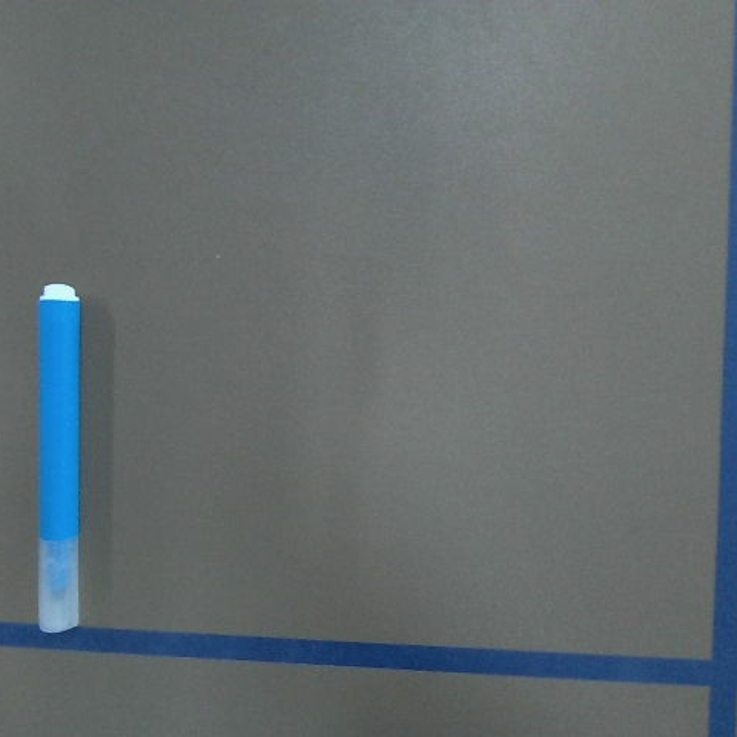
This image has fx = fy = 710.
Do you know how wide the blue pen is?
0.6 inches
I'm curious how long the blue pen is.
5.3 inches
